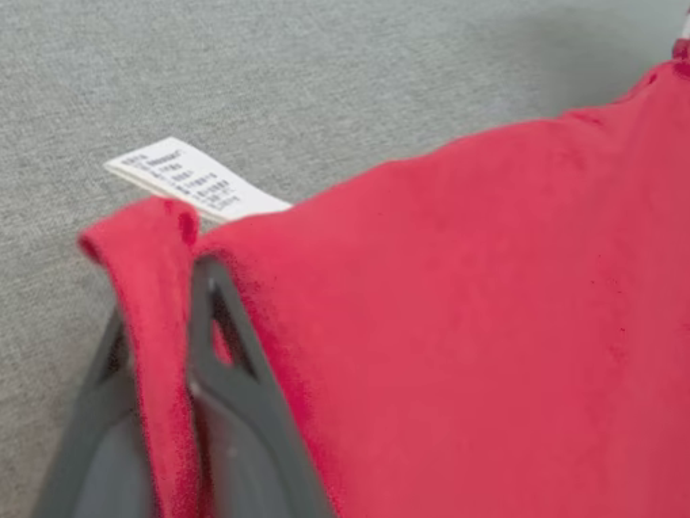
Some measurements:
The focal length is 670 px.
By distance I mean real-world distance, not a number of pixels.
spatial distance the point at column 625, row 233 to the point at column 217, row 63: 14.1 cm
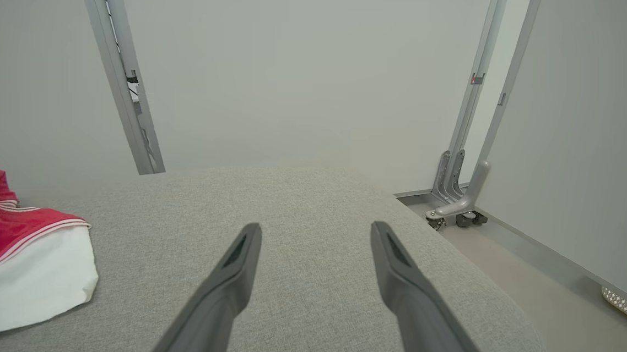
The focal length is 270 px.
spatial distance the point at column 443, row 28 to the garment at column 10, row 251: 97.9 cm
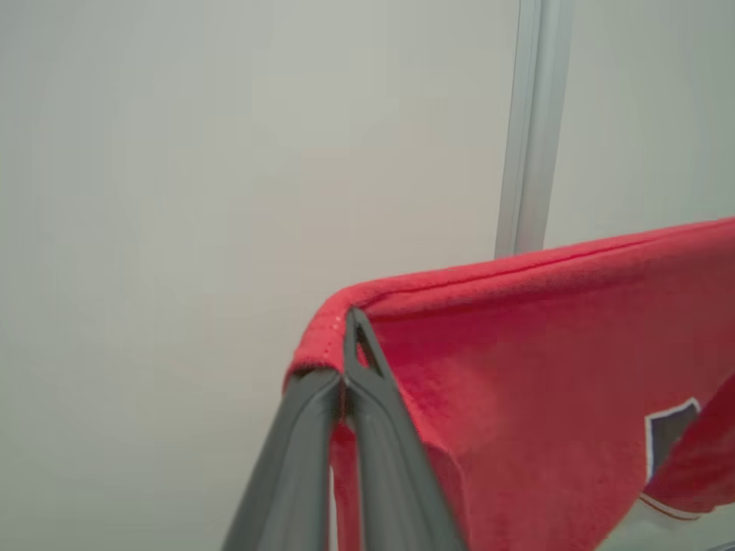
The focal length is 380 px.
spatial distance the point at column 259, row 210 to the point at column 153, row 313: 15.0 cm
